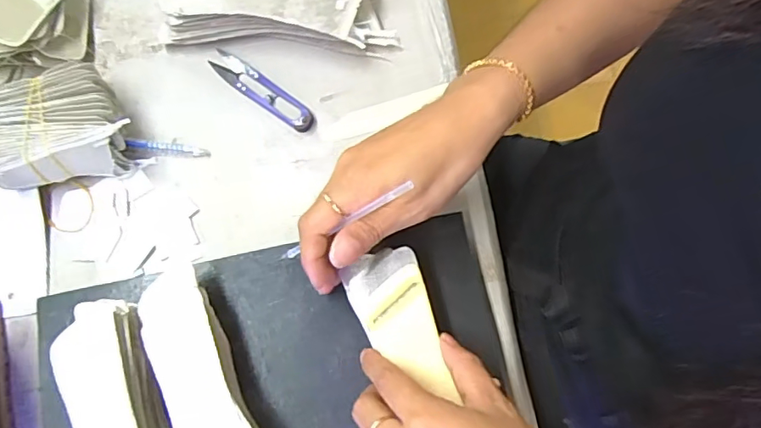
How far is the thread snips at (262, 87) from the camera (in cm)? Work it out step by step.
Edge pixels: (210, 60), (312, 129)
Actual size ≈ 9.8 cm
Apparent size = √((312 - 210)² + (129 - 60)²) = 123 px
Focal length ≈ 530 px
Depth = focal length × actual size / apparent size = 530 × 9.8 / 123 = 42.2 cm
